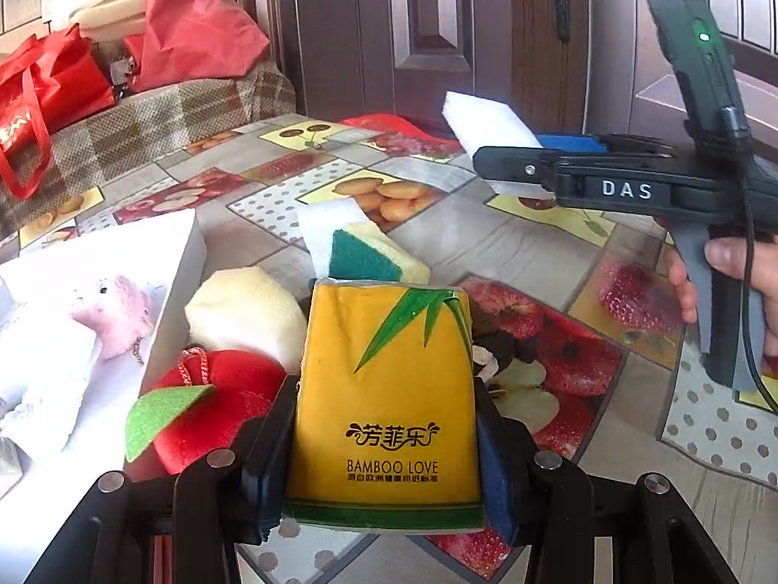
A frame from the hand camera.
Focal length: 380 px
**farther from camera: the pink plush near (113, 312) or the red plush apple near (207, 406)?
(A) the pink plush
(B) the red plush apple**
A

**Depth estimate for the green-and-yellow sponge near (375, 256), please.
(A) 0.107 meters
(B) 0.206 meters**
B

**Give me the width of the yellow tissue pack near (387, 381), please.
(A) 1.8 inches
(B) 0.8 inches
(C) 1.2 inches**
A

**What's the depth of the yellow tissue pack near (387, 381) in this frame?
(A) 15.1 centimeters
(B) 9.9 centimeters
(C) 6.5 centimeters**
B

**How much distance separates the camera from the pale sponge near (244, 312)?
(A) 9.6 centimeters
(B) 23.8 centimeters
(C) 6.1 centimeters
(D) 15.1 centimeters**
D

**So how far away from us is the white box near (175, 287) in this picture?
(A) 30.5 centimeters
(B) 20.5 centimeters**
B

